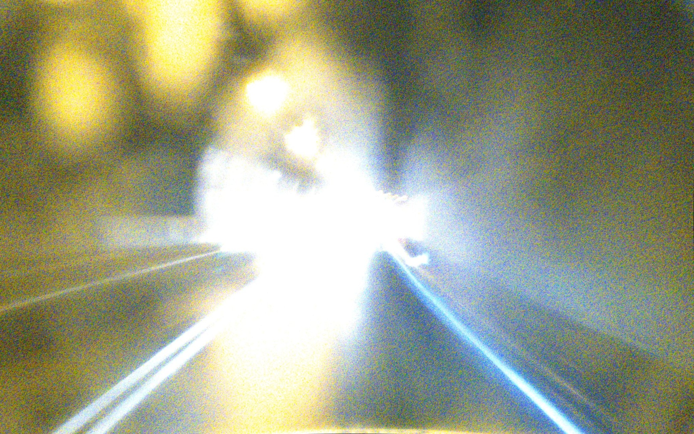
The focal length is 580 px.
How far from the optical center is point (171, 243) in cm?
2472

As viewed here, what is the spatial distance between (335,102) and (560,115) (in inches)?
415

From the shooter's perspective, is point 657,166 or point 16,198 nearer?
point 657,166

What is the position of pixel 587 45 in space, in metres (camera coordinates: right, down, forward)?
(3.10, -2.12, 7.70)

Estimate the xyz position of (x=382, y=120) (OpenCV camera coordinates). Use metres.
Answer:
(1.14, -3.43, 22.67)

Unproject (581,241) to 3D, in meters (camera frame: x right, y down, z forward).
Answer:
(3.22, 0.37, 8.23)

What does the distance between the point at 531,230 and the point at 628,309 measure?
3899 mm

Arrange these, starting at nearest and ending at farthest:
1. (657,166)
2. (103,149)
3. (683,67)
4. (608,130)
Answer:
(683,67) < (657,166) < (608,130) < (103,149)

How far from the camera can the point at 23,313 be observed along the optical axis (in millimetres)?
9294

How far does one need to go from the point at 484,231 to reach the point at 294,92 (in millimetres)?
7213

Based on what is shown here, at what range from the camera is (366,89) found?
1716cm

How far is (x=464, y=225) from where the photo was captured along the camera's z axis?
17.0m

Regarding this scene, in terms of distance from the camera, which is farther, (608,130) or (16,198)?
(16,198)

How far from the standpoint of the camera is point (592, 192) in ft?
26.4

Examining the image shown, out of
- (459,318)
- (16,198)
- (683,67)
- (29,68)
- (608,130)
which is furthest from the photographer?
(16,198)

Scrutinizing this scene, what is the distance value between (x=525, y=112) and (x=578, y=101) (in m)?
2.31

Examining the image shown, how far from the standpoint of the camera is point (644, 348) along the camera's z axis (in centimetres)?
610

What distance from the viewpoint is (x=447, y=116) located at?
17742mm

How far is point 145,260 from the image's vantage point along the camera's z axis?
17.9 m

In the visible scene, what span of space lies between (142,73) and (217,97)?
332cm

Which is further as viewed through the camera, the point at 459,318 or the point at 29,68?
the point at 29,68

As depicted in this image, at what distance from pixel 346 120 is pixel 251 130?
16.4ft

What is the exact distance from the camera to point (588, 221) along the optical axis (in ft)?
26.1
